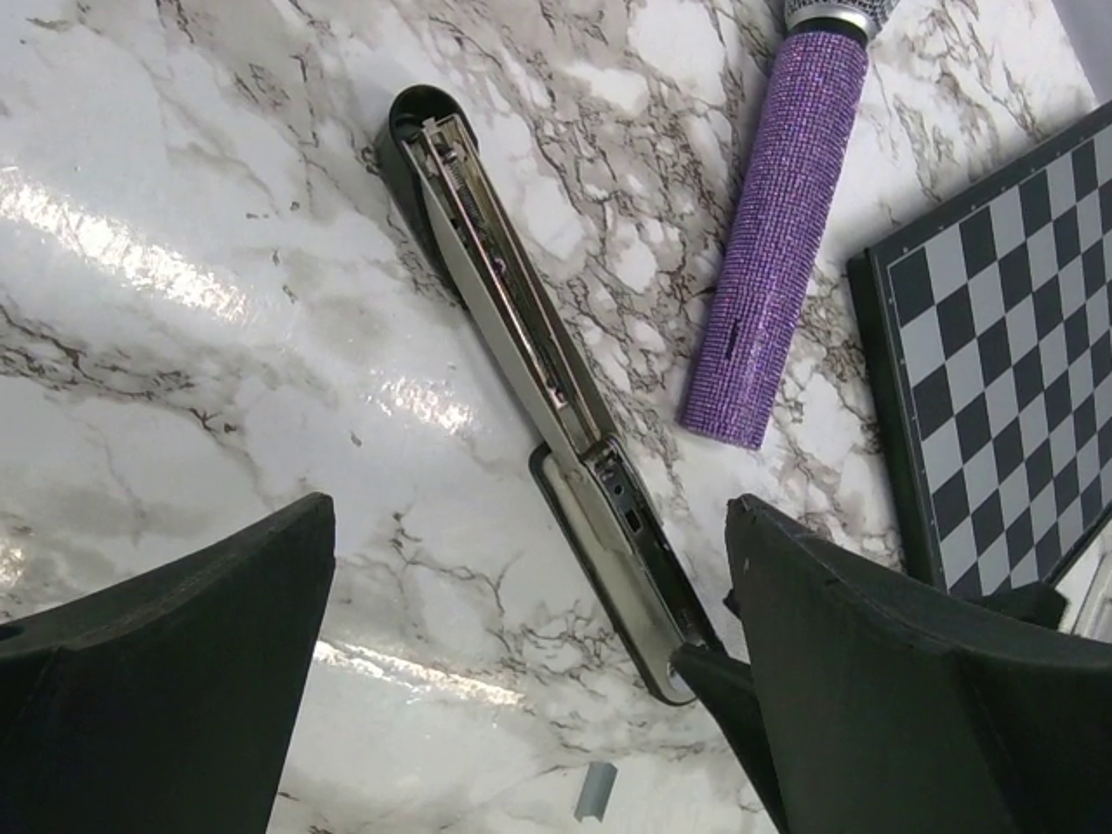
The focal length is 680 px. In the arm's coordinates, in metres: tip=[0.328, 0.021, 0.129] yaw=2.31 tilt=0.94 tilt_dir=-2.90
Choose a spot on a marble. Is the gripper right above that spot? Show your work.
Marble: pixel (233, 339)
Spot straight below the gripper: (372, 454)
Error right in the image ≈ -0.044 m
Error up in the image ≈ 0.041 m
Image right, in the arm's axes = (cos(yaw), sin(yaw)) = (cos(2.31), sin(2.31)) = (-0.674, 0.739)
Image up, in the arm's axes = (-sin(yaw), cos(yaw)) = (-0.739, -0.674)
Move = error right × image right + error up × image up = -0.044 × (-0.674, 0.739) + 0.041 × (-0.739, -0.674) = (-0.001, -0.060) m
Target = tip + move = (0.328, 0.021) + (-0.001, -0.060) = (0.327, -0.039) m
Distance to move = √((-0.001)² + (-0.060)²) = 0.060 m
Lined up (within 0.02 m)? 0.060 ≥ 0.02, so no
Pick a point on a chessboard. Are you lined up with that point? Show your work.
Chessboard: pixel (982, 303)
Spot straight below the gripper: (372, 454)
Error right in the image ≈ 0.367 m
Error up in the image ≈ 0.069 m
Image right, in the arm's axes = (cos(yaw), sin(yaw)) = (cos(2.31), sin(2.31)) = (-0.674, 0.739)
Image up, in the arm's axes = (-sin(yaw), cos(yaw)) = (-0.739, -0.674)
Move = error right × image right + error up × image up = 0.367 × (-0.674, 0.739) + 0.069 × (-0.739, -0.674) = (-0.298, 0.225) m
Target = tip + move = (0.328, 0.021) + (-0.298, 0.225) = (0.030, 0.246) m
Distance to move = √((-0.298)² + 0.225²) = 0.373 m
Lined up (within 0.02 m)? 0.373 ≥ 0.02, so no
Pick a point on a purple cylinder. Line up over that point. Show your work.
Purple cylinder: pixel (820, 68)
Spot straight below the gripper: (372, 454)
Error right in the image ≈ 0.186 m
Error up in the image ≈ 0.159 m
Image right, in the arm's axes = (cos(yaw), sin(yaw)) = (cos(2.31), sin(2.31)) = (-0.674, 0.739)
Image up, in the arm's axes = (-sin(yaw), cos(yaw)) = (-0.739, -0.674)
Move = error right × image right + error up × image up = 0.186 × (-0.674, 0.739) + 0.159 × (-0.739, -0.674) = (-0.243, 0.030) m
Target = tip + move = (0.328, 0.021) + (-0.243, 0.030) = (0.085, 0.051) m
Distance to move = √((-0.243)² + 0.030²) = 0.245 m
Lined up before moving (within 0.02 m)? 0.245 ≥ 0.02, so no
